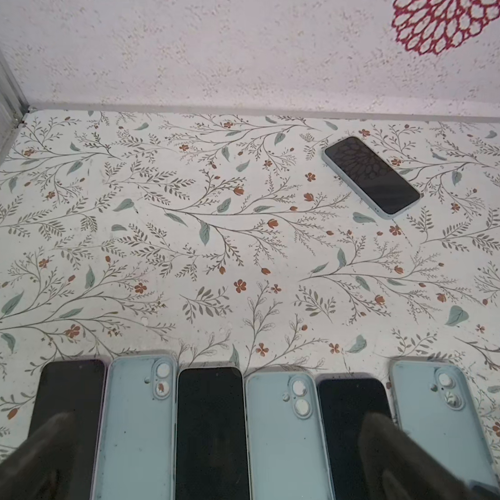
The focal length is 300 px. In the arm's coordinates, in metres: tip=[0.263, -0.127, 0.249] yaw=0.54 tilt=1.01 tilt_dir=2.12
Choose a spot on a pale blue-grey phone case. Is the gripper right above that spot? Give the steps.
Pale blue-grey phone case: at (291, 488)
Spot straight below the gripper: (216, 449)
Offset right in the picture ≈ 0.072 m
Offset up in the picture ≈ -0.030 m
Picture right, in the arm's axes = (cos(yaw), sin(yaw)) = (cos(0.54), sin(0.54)) = (0.858, 0.514)
Picture up, in the arm's axes = (-sin(yaw), cos(yaw)) = (-0.514, 0.858)
Move = offset right × picture right + offset up × picture up = 0.072 × (0.858, 0.514) + (-0.030) × (-0.514, 0.858) = (0.077, 0.011) m
Target = tip + move = (0.263, -0.127) + (0.077, 0.011) = (0.340, -0.116) m
Distance to move = √(0.077² + 0.011²) = 0.078 m
Lined up (within 0.02 m)? 0.078 ≥ 0.02, so no
